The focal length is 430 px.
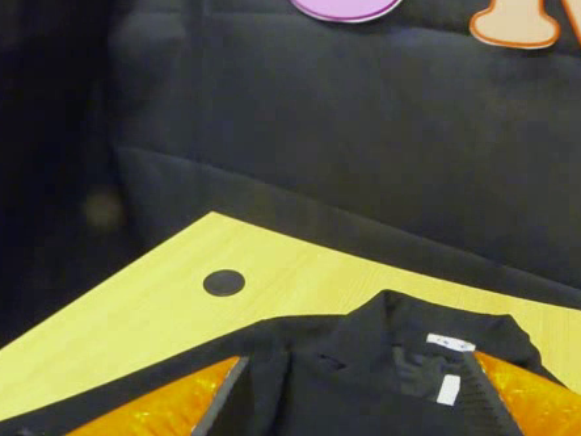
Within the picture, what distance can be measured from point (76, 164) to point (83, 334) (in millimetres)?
570

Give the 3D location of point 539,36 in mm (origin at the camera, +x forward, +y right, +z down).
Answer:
(447, 315, -272)

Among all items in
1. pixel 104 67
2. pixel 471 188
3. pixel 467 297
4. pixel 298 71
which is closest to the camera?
pixel 467 297

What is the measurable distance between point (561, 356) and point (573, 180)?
275 millimetres

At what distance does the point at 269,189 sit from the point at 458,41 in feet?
1.531

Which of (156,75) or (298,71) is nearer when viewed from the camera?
(298,71)

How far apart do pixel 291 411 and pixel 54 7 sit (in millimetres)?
899

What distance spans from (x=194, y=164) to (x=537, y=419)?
2.955 feet

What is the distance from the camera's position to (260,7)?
2.246ft

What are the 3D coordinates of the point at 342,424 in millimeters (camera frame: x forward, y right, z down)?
(327, 39, 199)

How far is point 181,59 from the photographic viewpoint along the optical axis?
827 millimetres

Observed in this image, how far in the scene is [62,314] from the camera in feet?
1.577

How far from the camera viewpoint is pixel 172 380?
38.8 centimetres

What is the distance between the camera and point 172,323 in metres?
0.475

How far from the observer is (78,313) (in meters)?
0.485

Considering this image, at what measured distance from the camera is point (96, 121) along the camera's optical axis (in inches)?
35.51

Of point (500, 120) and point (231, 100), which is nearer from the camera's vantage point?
point (500, 120)

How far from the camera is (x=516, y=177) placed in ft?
1.798

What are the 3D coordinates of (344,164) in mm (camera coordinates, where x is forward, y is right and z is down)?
(718, 90, -103)

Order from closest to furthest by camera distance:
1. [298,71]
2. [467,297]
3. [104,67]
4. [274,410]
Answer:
[274,410], [467,297], [298,71], [104,67]

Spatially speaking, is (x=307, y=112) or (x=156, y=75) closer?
(x=307, y=112)

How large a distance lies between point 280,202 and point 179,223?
0.316m

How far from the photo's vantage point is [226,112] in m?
0.826
